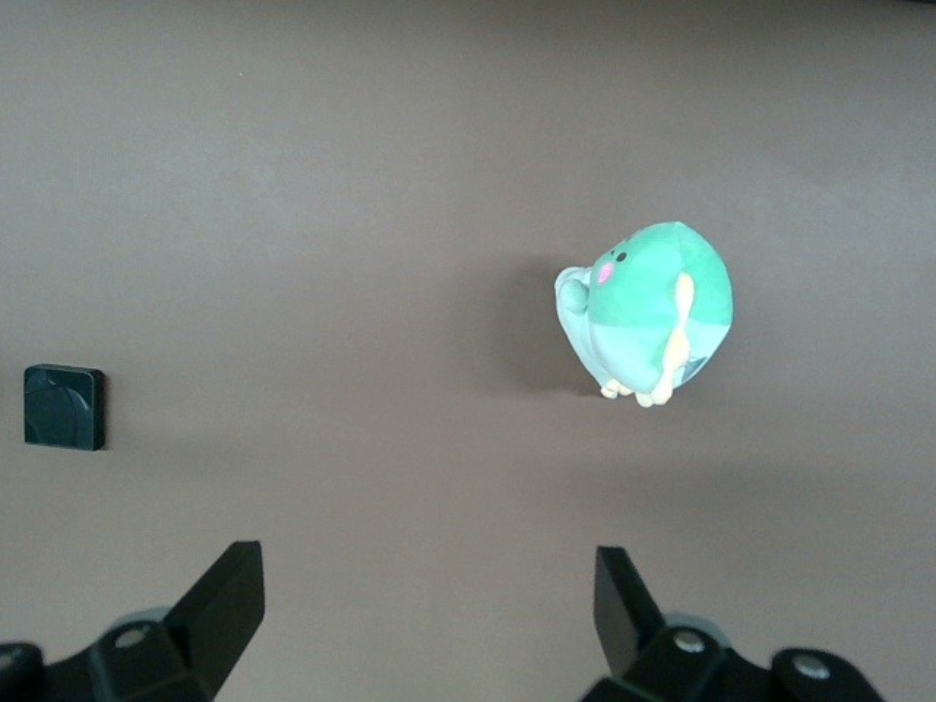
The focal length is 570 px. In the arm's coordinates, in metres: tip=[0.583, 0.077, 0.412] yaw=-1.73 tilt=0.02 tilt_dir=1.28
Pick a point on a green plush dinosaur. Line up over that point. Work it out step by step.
Green plush dinosaur: pixel (645, 315)
Where the gripper would land: (466, 366)
Error right in the picture: about 0.129 m
Error up in the picture: about 0.058 m
Picture right, in the arm's axes = (cos(yaw), sin(yaw)) = (cos(-1.73), sin(-1.73)) = (-0.159, -0.987)
Picture up, in the arm's axes = (-sin(yaw), cos(yaw)) = (0.987, -0.159)
Move = error right * picture right + error up * picture up = 0.129 * (-0.159, -0.987) + 0.058 * (0.987, -0.159) = (0.037, -0.137) m
Target = tip + move = (0.583, 0.077) + (0.037, -0.137) = (0.620, -0.060) m
Distance to move = sqrt(0.037^2 + (-0.137)^2) = 0.142 m
Already lined up (within 0.02 m)? 0.142 >= 0.02, so no
